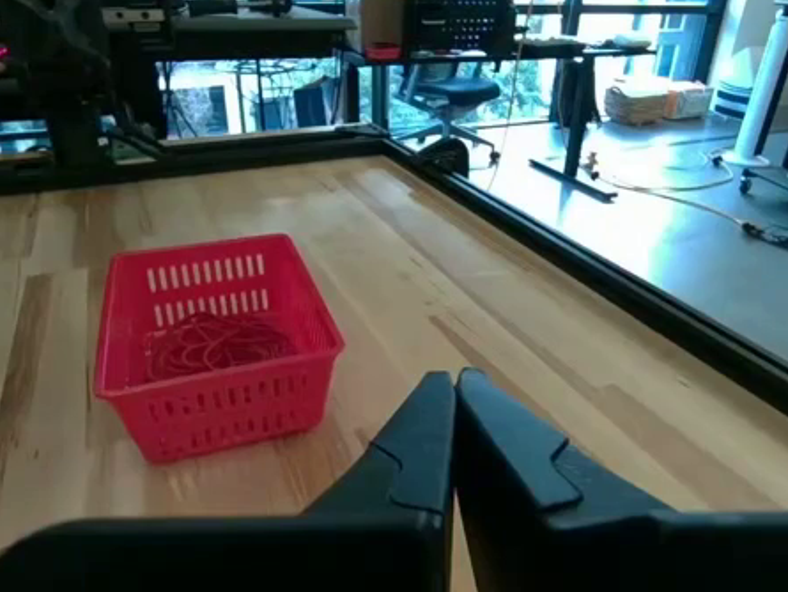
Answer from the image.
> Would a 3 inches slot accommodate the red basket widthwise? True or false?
false
